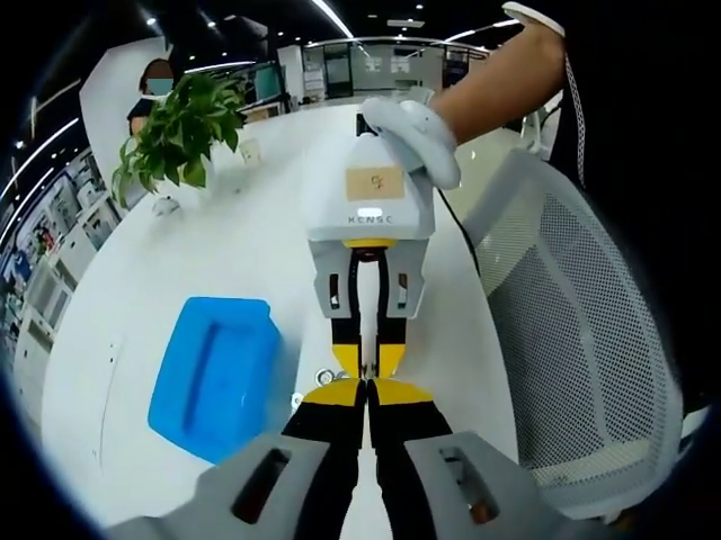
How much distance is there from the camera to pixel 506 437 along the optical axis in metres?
0.157

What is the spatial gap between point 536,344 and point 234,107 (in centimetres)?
70.8

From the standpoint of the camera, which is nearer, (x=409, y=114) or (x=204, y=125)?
(x=409, y=114)

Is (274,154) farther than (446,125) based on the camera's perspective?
Yes

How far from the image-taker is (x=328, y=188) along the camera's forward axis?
0.332ft

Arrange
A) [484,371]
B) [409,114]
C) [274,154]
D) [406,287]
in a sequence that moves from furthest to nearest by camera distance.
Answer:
[274,154] → [484,371] → [406,287] → [409,114]

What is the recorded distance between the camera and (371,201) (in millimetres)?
100

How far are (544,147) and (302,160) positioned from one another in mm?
1831

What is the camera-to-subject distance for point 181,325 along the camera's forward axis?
0.208m

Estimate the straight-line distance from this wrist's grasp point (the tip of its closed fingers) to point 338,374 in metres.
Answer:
0.118

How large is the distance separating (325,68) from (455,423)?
265.56 inches

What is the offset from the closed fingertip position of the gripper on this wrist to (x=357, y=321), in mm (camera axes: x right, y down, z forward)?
(-10, -19, 67)

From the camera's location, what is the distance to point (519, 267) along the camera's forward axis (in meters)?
0.272

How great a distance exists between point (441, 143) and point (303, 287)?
24.9 centimetres

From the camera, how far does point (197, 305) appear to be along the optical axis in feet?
0.760

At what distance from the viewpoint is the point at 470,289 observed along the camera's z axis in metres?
0.280

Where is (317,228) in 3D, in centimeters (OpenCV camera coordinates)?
(-2.2, -1.9, 10.4)

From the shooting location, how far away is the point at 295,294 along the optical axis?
11.54 inches

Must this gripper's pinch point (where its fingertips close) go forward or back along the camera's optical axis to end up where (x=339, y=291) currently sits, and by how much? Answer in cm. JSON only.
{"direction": "forward", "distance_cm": 5.9}

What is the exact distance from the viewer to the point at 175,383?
0.580 feet

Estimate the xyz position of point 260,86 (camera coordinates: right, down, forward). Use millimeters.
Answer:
(-729, -1284, 1162)

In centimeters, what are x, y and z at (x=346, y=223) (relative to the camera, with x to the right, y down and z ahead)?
(-0.8, -2.0, 10.1)

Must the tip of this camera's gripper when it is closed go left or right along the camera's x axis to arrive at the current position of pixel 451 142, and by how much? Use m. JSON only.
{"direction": "right", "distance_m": 0.037}

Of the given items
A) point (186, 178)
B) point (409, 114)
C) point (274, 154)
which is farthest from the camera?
point (274, 154)

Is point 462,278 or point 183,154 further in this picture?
point 183,154

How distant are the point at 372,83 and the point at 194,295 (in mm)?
6409

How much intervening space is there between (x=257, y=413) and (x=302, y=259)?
218 millimetres
